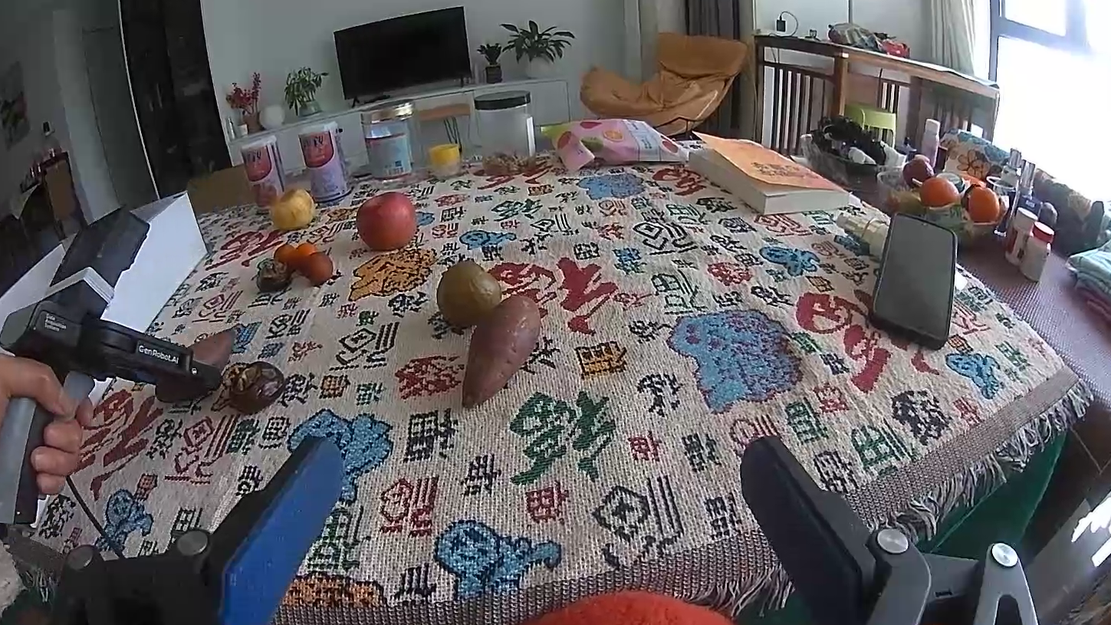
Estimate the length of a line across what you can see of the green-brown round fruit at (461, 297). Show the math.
True size ≈ 4.6 cm
Edges: (443, 316), (488, 272)
Apparent size = √((488 - 443)² + (316 - 272)²) = 63 px
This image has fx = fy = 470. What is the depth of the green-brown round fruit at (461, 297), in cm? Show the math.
Distance from the camera = focal length · true size / apparent size = 470 · 4.6 / 63 = 34.3 cm
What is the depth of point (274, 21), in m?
2.362
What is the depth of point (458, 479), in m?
0.236
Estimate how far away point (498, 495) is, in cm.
22.5
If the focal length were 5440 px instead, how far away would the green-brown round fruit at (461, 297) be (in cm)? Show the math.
Distance from the camera = focal length · true size / apparent size = 5440 · 4.6 / 63 = 397.2 cm
